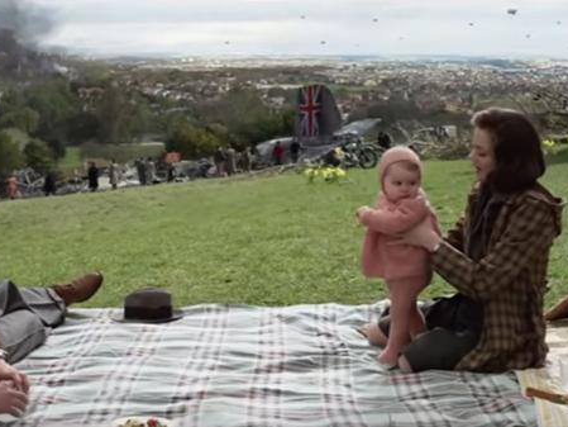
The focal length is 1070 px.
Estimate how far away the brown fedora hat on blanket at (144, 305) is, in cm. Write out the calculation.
Edge pixels: (115, 316), (181, 316)
True size ≈ 17.7 cm
Size in the image = 181 − 115 = 66 px
Distance = focal length × true size / size in the image = 1070 × 17.7 / 66 = 287.0 cm
